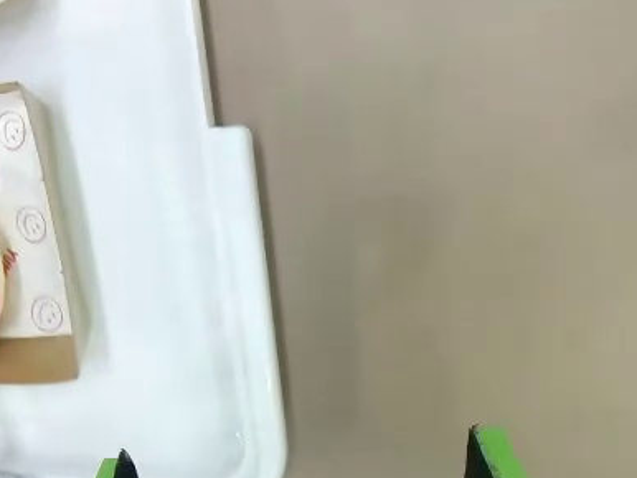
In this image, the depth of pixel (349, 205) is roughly 9.8 inches.
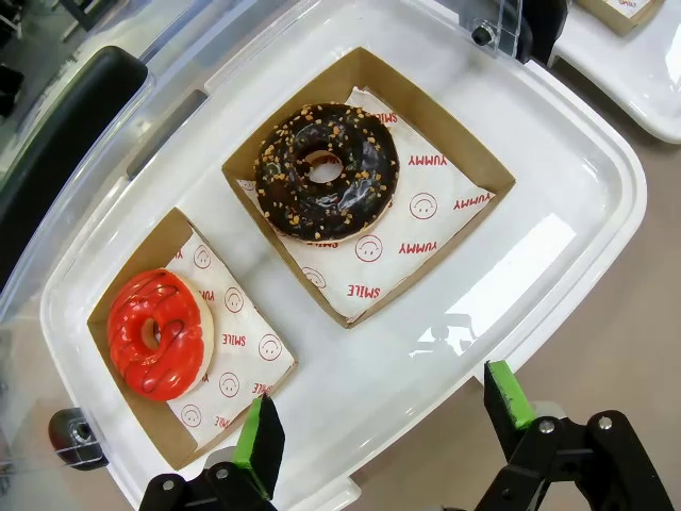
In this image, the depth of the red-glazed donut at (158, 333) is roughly 10.1 inches.
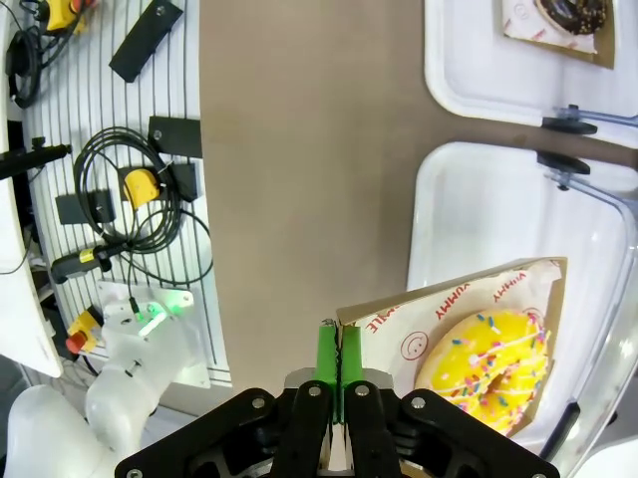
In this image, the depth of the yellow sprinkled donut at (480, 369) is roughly 6.1 inches.
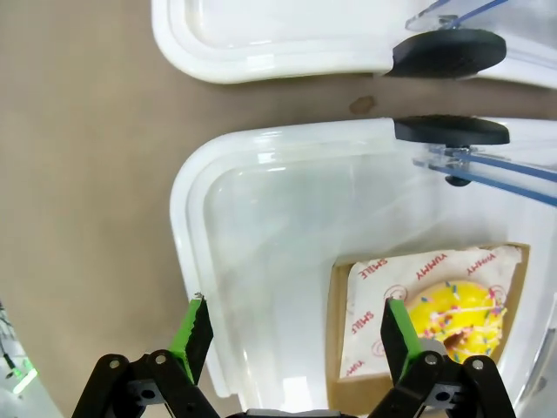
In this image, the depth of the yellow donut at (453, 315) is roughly 6.8 inches.
